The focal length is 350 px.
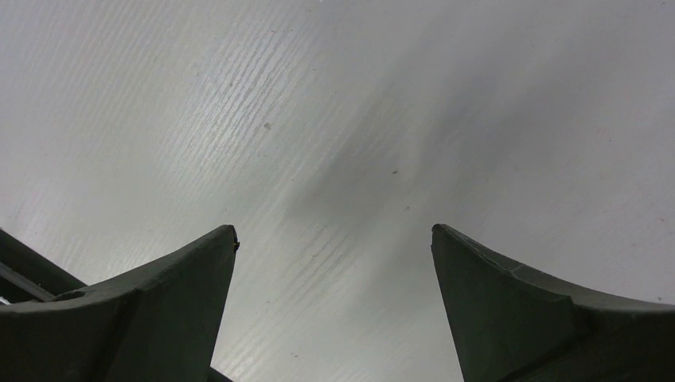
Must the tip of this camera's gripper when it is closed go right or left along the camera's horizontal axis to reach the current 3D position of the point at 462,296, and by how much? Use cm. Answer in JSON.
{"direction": "right", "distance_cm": 4.3}

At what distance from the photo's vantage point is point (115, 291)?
78mm

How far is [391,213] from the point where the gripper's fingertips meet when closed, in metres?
0.048

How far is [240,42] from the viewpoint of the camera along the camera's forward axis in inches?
6.61

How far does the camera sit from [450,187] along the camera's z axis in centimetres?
17.9

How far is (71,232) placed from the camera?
203 mm

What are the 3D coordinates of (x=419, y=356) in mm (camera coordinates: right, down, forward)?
(50, 99, 207)

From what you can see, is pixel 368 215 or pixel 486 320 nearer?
pixel 486 320

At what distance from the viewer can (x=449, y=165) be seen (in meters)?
0.176

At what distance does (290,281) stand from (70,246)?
0.135m

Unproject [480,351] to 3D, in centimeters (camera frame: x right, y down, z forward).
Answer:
(4.2, 4.7, 10.0)

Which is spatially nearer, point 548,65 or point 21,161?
point 548,65

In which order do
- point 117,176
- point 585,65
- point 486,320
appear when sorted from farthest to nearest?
1. point 117,176
2. point 585,65
3. point 486,320

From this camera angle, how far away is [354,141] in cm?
17.7

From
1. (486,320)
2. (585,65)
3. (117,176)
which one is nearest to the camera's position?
(486,320)

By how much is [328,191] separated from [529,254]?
114 millimetres

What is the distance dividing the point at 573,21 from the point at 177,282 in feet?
0.633

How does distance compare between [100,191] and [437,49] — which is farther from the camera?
[100,191]

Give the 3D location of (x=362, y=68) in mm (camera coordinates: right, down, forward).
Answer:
(13, -60, 167)

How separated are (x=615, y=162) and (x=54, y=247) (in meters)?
0.316

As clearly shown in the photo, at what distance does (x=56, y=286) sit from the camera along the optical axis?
0.216 metres

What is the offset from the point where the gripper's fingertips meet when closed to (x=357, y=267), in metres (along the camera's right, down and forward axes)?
(0.014, 0.025, 0.045)

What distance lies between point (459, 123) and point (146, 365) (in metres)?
0.158

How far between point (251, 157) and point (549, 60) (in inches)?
6.03

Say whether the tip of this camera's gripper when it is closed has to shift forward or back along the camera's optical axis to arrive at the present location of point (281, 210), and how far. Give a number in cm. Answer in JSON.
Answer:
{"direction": "forward", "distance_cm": 4.0}

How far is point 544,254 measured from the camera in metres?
0.184

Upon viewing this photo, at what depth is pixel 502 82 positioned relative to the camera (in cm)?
16.4
